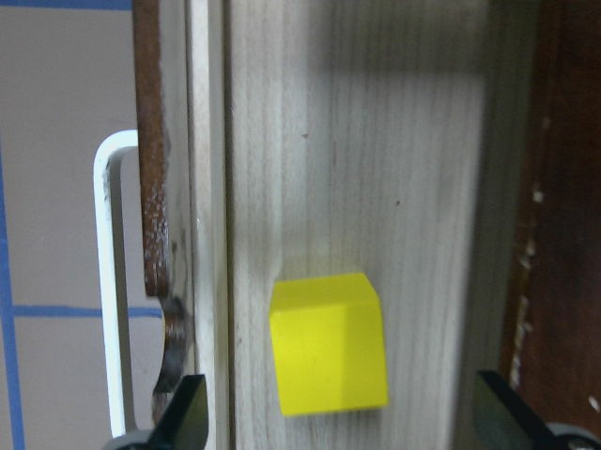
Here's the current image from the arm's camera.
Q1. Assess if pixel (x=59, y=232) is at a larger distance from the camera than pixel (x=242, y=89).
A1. yep

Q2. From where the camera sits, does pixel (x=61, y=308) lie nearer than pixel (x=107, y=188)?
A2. nope

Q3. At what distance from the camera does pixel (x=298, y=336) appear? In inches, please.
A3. about 7.4 inches

